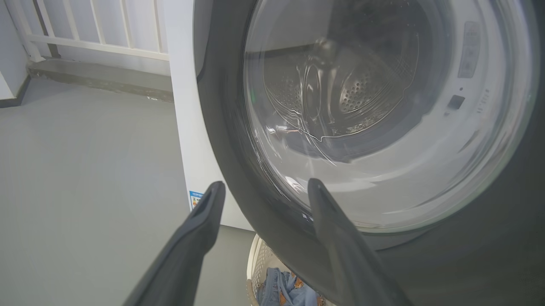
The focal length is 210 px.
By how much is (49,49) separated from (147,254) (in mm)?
1446

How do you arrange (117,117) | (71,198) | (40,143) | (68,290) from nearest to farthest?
(68,290)
(71,198)
(40,143)
(117,117)

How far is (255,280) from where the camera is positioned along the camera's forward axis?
0.408 metres

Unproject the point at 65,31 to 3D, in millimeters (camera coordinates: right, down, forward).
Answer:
(-1106, -617, 1065)

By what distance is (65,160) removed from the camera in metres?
0.728

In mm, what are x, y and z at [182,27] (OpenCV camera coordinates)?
(-138, -184, 320)

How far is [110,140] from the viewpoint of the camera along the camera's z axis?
2.814 ft

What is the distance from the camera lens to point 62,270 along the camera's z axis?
447mm

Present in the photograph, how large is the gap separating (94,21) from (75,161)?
79.9 centimetres

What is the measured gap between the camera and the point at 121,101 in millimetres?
1151

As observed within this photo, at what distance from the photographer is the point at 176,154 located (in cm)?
83.2

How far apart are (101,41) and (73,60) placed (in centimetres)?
34.4

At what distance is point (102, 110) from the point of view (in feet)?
3.414

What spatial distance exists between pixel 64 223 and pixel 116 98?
0.853 m

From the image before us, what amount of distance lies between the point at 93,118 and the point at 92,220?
0.637 metres

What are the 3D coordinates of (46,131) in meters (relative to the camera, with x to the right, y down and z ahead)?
(-0.953, -0.064, 0.847)

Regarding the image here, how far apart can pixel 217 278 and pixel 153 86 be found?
1.105 m

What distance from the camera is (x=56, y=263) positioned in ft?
1.502

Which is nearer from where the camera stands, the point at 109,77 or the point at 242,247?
the point at 242,247

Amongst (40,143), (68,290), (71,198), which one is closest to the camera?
(68,290)

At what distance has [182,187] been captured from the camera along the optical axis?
0.698m

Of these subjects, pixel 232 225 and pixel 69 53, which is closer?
pixel 232 225
